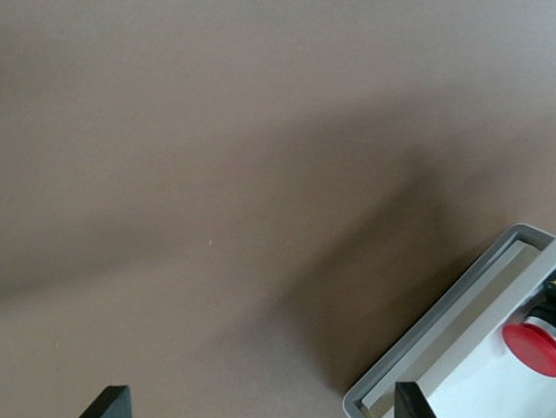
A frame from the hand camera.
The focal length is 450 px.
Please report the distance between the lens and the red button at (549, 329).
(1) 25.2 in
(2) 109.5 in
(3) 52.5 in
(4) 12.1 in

4

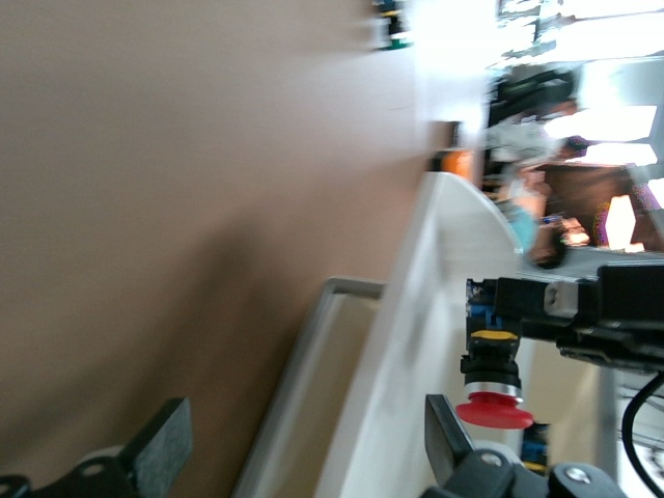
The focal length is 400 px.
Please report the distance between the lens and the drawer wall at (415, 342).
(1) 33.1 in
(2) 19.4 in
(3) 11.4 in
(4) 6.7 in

3

